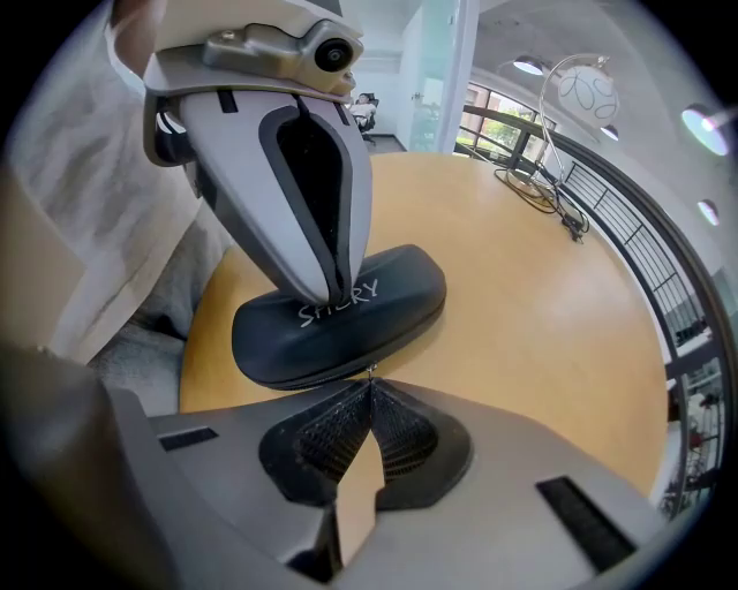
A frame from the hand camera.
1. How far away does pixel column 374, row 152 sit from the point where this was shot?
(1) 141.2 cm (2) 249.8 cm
(2)
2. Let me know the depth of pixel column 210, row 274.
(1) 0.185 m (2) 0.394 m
(1)
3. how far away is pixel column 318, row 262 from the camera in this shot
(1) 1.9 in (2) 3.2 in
(2)
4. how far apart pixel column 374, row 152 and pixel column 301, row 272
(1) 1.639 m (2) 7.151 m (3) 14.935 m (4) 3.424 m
(4)
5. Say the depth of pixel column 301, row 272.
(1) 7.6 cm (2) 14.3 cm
(1)
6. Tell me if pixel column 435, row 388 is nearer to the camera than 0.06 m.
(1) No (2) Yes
(1)
